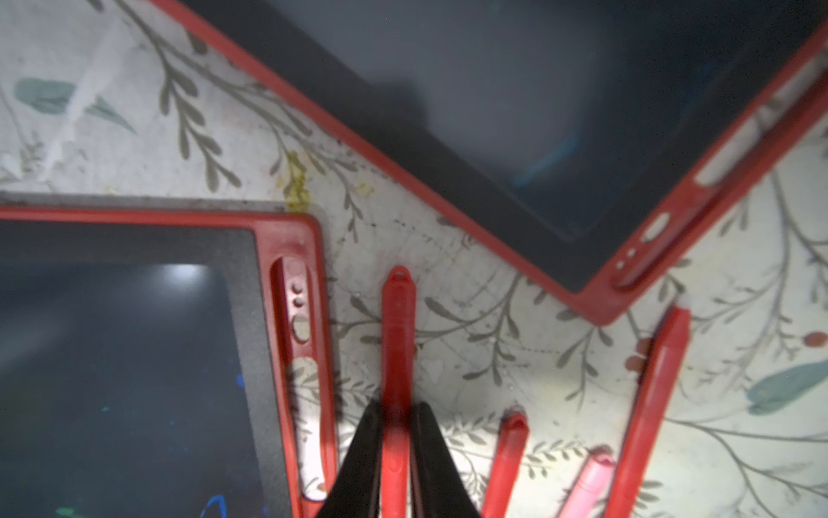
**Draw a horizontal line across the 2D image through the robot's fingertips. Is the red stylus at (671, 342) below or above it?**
Above

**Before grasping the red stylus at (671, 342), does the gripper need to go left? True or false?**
False

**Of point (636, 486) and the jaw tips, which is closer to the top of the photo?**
The jaw tips

